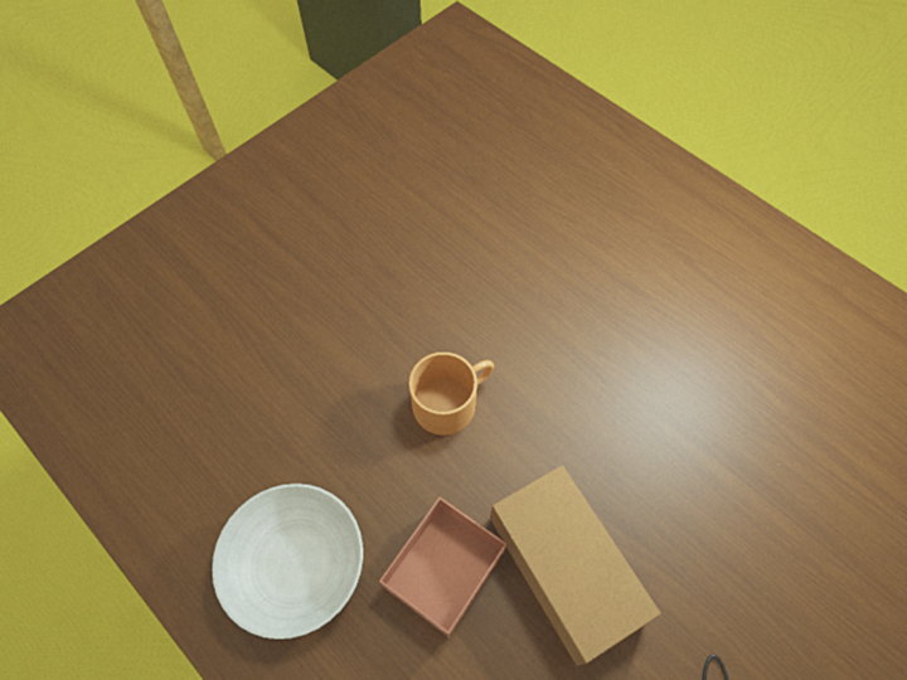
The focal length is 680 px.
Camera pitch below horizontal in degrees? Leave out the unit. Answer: 63
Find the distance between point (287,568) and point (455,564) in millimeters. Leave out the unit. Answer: 216
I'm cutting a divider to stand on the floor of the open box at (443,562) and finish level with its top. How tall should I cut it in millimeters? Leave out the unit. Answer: 47
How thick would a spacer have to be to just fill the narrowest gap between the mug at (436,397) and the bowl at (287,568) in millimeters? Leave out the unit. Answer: 154
